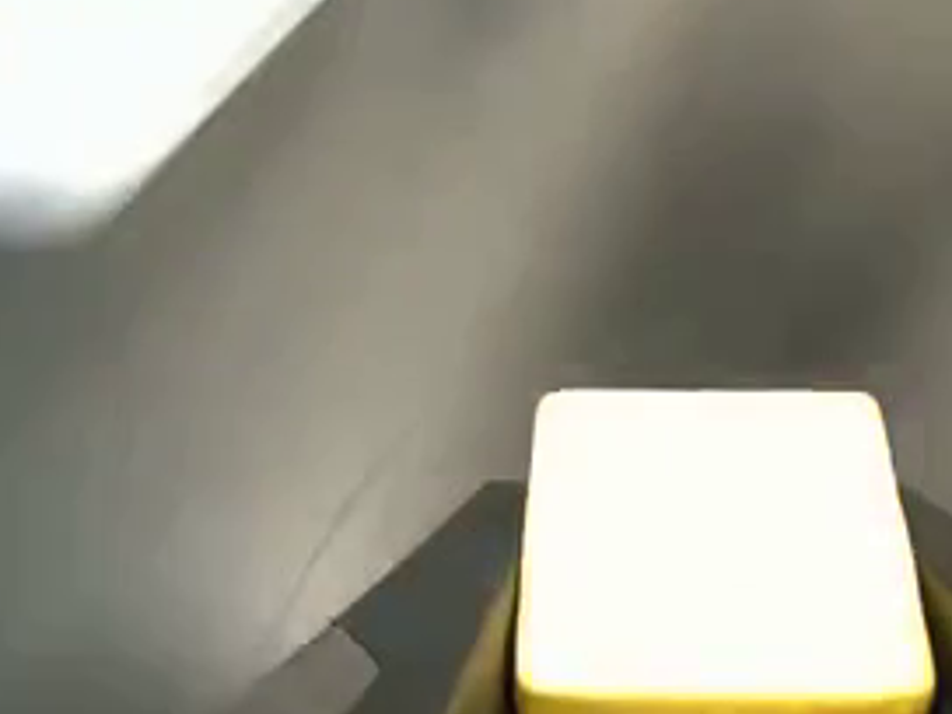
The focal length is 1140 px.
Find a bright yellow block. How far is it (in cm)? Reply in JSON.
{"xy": [722, 642], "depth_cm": 7.9}
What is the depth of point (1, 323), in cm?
21.2
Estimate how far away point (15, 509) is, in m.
0.20
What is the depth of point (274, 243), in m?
0.24
